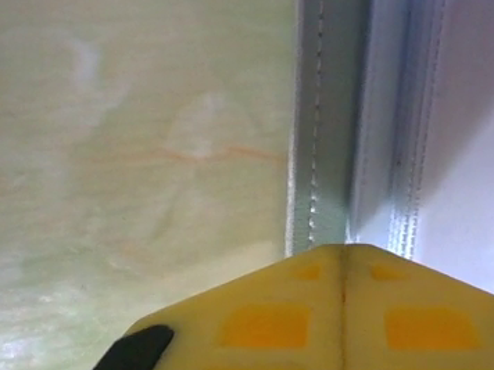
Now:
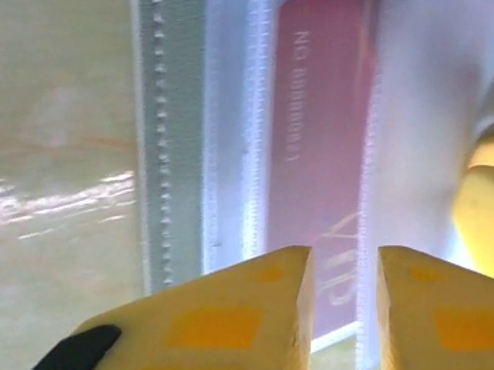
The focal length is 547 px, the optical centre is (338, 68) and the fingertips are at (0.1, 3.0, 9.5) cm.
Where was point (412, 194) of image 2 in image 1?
out of view
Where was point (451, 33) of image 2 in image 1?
out of view
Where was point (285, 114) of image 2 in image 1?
[444, 123]
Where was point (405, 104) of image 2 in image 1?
out of view
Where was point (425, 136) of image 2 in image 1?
out of view
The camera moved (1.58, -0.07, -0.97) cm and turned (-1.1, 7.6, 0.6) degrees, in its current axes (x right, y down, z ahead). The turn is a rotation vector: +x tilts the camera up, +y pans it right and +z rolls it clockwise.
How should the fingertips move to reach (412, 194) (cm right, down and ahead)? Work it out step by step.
Same point in image 1: out of view, so can't triangulate
Estimated depth: about 13.3 cm
Right of the camera = (x - centre x) * depth / focal length = (412 - 338) * 13.3 / 547 = 1.8 cm
Down from the camera = (y - centre y) * depth / focal length = (194 - 68) * 13.3 / 547 = 3.1 cm
From the fingertips = (right, down, depth) - fingertips = (1.8, 3.1, 13.3) - (0.1, 3.0, 9.5) = (1.7, 0.1, 3.8) cm
Is that point where the fingertips would close? no
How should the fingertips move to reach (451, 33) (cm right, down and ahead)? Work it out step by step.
Same point in image 1: out of view, so can't triangulate
Estimated depth: about 12.0 cm
Right of the camera = (x - centre x) * depth / focal length = (451 - 338) * 12.0 / 547 = 2.5 cm
Down from the camera = (y - centre y) * depth / focal length = (33 - 68) * 12.0 / 547 = -0.8 cm
From the fingertips = (right, down, depth) - fingertips = (2.5, -0.8, 12.0) - (0.1, 3.0, 9.5) = (2.4, -3.8, 2.5) cm
Is that point where the fingertips would close? no
